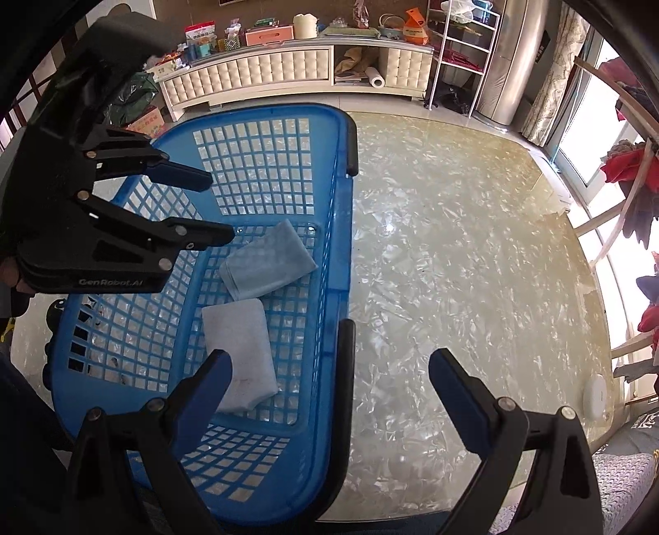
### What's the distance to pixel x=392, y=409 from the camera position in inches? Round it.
7 inches.

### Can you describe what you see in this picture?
A plastic basket holding two folded cloths sits on a shiny, marble-patterned floor between black gripper parts, with a low cabinet and a shelf rack in the background and clothes hanging on a rack to the right.

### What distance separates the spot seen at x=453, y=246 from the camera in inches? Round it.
10 inches.

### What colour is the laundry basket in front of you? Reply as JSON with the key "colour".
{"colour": "blue"}

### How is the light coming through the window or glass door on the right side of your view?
Very bright and overexposed

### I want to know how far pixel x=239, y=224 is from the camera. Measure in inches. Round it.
11 inches.

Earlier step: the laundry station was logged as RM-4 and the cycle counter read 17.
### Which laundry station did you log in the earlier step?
The laundry station was logged as RM-4.

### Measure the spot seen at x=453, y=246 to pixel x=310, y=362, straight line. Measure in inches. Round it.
8 inches.

